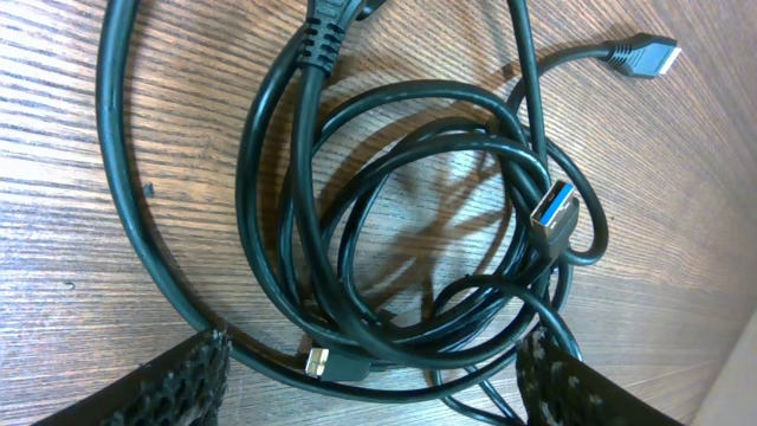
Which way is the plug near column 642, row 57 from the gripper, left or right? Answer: right
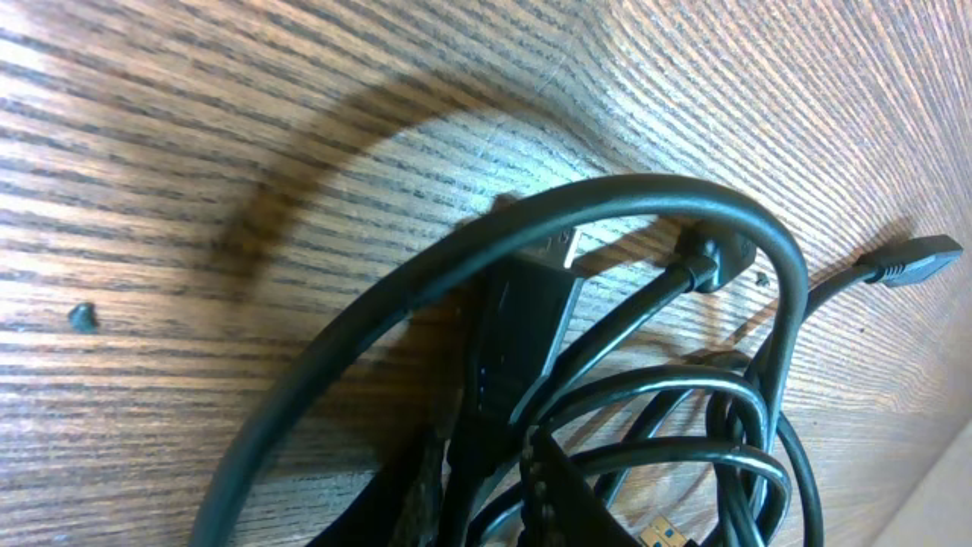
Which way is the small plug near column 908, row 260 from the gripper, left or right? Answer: right
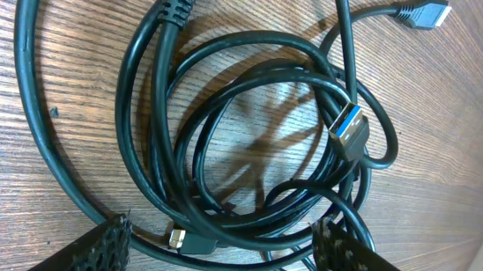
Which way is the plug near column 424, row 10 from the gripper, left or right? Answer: right
